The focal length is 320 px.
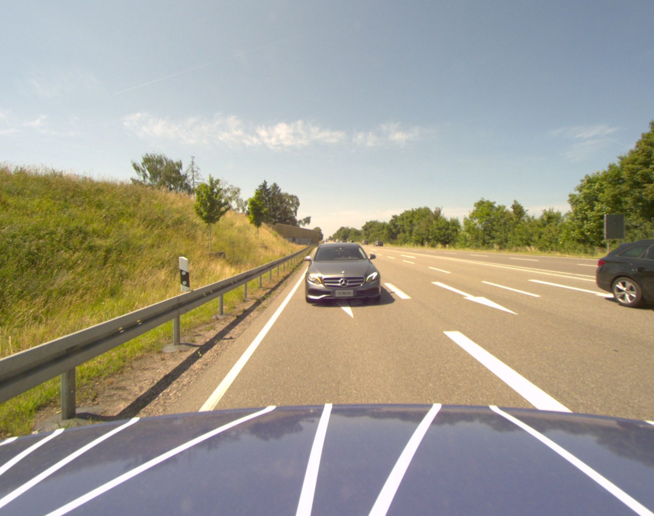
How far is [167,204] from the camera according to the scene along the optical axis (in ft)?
70.0

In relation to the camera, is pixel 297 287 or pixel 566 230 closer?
pixel 297 287

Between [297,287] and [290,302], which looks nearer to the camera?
[290,302]

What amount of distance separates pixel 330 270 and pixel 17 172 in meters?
17.3

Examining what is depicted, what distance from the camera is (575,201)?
2755 cm

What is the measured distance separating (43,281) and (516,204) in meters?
45.2

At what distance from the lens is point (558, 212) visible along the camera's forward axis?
112 ft

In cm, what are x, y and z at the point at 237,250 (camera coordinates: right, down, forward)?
(-674, -60, 2424)

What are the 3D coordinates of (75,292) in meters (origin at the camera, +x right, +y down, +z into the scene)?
(-9.26, 1.23, 11.97)

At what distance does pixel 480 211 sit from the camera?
4246 cm

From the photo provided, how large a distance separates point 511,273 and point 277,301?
10923 mm

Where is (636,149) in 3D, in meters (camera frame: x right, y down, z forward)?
(20.31, -7.16, 20.66)

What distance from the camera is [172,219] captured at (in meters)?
20.7

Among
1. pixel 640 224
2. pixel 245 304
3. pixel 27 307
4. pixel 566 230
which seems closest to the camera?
pixel 245 304

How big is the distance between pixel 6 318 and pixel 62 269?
3.13 metres

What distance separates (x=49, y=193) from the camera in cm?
1547

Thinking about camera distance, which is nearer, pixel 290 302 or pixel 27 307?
pixel 290 302

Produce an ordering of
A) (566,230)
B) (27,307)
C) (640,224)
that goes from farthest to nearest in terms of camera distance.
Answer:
(566,230) → (640,224) → (27,307)

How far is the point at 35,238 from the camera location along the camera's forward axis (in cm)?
1278

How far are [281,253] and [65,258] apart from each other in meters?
18.8

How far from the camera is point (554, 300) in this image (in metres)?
8.34

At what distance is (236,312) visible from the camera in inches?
310

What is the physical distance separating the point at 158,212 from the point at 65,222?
5863 mm
